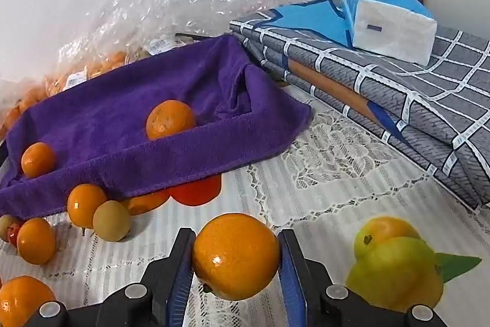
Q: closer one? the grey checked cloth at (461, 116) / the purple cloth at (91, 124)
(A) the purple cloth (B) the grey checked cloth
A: B
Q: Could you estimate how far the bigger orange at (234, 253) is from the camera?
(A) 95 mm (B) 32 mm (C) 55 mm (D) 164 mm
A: A
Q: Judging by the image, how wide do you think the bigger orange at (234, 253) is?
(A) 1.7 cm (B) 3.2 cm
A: B
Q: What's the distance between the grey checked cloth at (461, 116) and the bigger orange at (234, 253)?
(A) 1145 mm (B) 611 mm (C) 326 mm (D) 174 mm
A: D
